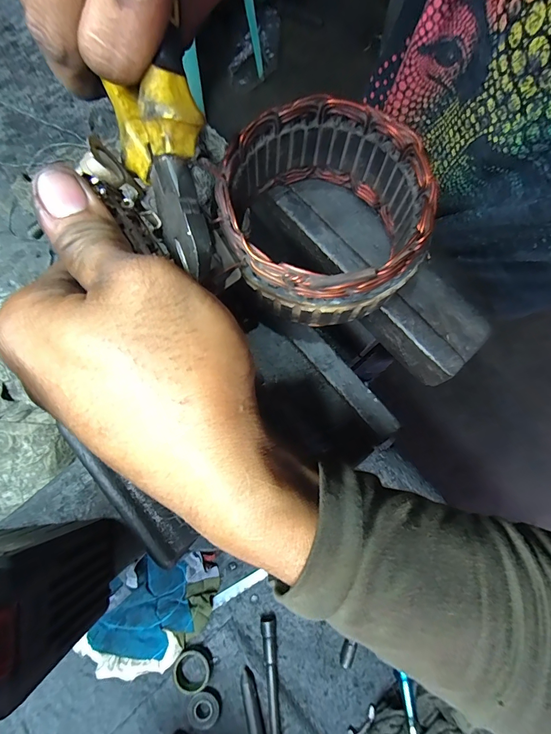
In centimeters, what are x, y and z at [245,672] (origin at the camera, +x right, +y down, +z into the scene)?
(-3.3, 34.5, 41.3)

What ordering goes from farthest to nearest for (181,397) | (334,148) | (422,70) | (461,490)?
(461,490)
(422,70)
(334,148)
(181,397)

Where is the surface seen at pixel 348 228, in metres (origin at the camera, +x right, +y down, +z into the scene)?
(0.048, -0.092, 0.243)

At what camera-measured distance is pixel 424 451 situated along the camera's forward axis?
1.356 m

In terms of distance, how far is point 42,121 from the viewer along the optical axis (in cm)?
55.7

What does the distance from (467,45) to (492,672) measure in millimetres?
317

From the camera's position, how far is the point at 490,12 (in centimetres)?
20.1

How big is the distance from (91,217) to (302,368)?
0.440 feet

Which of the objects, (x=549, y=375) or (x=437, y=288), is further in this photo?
(x=549, y=375)

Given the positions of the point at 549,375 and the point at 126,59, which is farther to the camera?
the point at 549,375

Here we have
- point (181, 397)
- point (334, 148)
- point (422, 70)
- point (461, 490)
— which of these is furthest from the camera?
point (461, 490)

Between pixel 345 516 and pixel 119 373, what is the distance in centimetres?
8.1

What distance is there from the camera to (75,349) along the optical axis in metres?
0.105

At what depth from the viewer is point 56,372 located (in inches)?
4.29

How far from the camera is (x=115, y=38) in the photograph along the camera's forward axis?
0.403 feet

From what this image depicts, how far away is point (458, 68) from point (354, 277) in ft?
0.607

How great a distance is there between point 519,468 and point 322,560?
1507 millimetres

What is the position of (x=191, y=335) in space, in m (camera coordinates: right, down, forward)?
(-0.025, -0.009, 0.109)

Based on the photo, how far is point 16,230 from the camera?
514 mm

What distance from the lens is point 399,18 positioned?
4.925 feet

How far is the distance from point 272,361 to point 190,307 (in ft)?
0.375

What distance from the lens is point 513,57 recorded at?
191 mm

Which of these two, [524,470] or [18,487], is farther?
[524,470]
